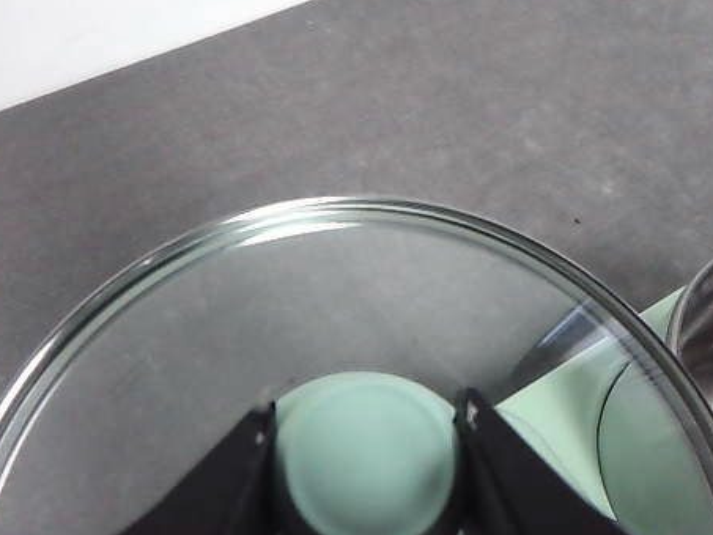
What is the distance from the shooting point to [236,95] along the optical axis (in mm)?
531

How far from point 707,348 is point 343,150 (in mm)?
268

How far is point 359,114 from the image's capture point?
52.8 cm

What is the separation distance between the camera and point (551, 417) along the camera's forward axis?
0.985ft

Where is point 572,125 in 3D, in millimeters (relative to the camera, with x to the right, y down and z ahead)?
(161, -107, 531)

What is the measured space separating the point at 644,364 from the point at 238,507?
0.345ft

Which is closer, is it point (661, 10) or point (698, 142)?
point (698, 142)

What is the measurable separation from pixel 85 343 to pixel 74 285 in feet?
1.006

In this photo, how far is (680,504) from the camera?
0.471 ft

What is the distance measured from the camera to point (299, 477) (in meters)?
0.102

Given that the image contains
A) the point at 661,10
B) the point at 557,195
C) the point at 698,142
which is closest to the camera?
the point at 557,195

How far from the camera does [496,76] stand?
0.555 m

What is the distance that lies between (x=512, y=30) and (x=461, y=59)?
5.8 cm

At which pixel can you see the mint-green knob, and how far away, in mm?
(369, 468), 104 mm

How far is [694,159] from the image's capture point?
0.519 meters

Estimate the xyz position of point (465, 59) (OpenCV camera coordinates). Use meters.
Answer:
(0.087, -0.167, 0.565)

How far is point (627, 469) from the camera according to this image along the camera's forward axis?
10.94 inches
